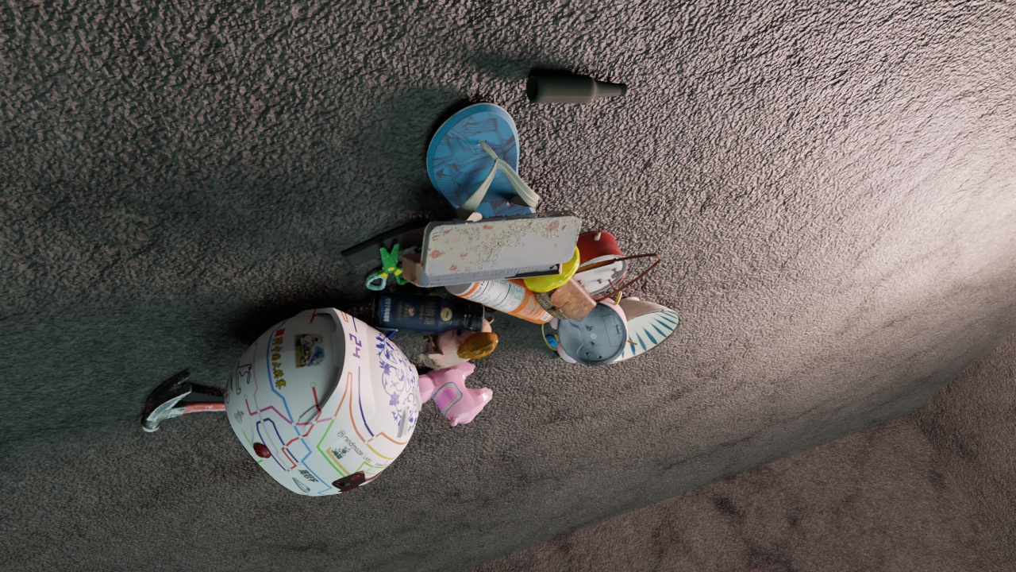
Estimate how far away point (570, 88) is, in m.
0.807
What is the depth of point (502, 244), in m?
0.898
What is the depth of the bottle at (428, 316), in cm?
105.6
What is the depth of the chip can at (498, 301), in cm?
110.7
